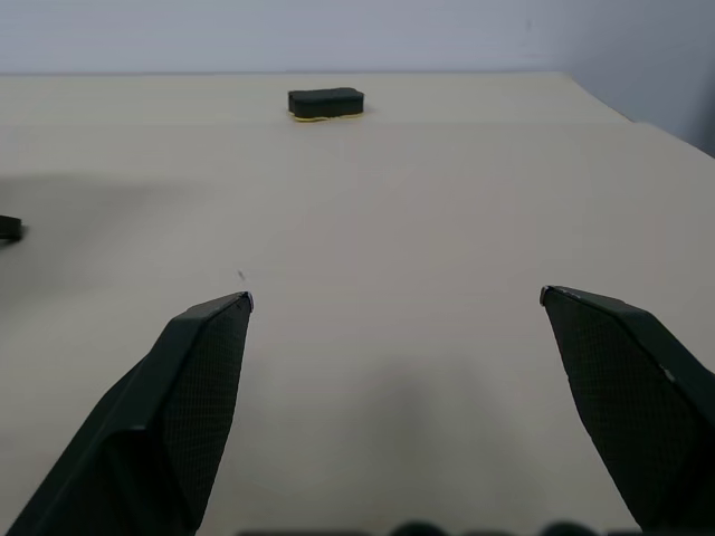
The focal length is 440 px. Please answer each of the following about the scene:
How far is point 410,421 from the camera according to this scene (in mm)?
148

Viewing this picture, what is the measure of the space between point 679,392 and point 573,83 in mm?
633

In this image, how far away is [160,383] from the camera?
64mm

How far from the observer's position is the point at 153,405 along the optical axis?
0.200 ft

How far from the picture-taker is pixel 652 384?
0.219 feet

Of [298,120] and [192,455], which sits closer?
[192,455]

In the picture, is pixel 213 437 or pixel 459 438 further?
pixel 459 438

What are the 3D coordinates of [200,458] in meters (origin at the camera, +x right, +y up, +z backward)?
(-0.025, -0.031, -0.072)

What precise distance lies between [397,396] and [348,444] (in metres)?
0.025

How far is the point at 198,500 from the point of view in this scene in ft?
0.235

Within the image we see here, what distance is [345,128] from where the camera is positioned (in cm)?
41.5

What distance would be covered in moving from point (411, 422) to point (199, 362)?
0.095 m

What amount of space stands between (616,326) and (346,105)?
15.44 inches

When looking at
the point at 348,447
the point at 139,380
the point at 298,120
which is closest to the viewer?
the point at 139,380

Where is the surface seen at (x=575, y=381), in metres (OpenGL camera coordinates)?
(0.046, -0.023, -0.091)

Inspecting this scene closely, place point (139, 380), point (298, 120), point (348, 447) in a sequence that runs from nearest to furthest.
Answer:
1. point (139, 380)
2. point (348, 447)
3. point (298, 120)

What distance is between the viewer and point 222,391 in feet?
0.275

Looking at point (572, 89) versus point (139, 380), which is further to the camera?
point (572, 89)

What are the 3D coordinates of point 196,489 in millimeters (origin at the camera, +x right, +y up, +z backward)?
(-25, -36, -70)

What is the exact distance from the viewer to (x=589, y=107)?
487 mm

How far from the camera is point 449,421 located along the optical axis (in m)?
0.147

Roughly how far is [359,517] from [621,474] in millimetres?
74
